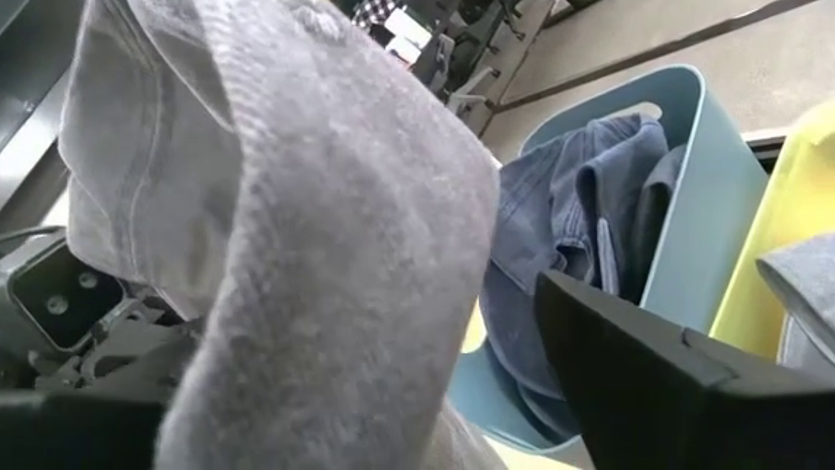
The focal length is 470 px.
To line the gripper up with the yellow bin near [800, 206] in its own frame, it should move 23.9 cm to the right and 4.1 cm down.
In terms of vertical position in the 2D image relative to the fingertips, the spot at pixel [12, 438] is further down.
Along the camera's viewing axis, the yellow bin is 28.0 cm out.
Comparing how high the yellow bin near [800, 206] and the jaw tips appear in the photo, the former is higher.
